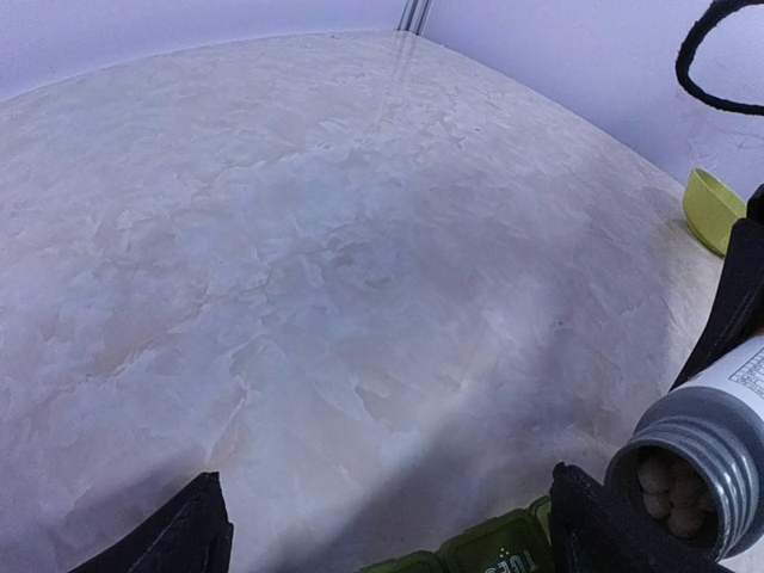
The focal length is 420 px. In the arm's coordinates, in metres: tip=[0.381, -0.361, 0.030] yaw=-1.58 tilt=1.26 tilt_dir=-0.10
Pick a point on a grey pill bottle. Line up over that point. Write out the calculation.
Grey pill bottle: pixel (709, 420)
Where the gripper would land: (366, 518)
Offset right in the image: about 0.067 m
Offset up in the image: about -0.001 m
Image right, in the arm's axes = (cos(yaw), sin(yaw)) = (cos(-1.58), sin(-1.58)) = (-0.009, -1.000)
Image up, in the arm's axes = (-sin(yaw), cos(yaw)) = (1.000, -0.009)
Move = offset right * image right + offset up * image up = 0.067 * (-0.009, -1.000) + (-0.001) * (1.000, -0.009) = (-0.002, -0.067) m
Target = tip + move = (0.381, -0.361) + (-0.002, -0.067) = (0.379, -0.428) m
Distance to move = sqrt((-0.002)^2 + (-0.067)^2) = 0.067 m
Already lined up (within 0.02 m)? 0.067 >= 0.02, so no
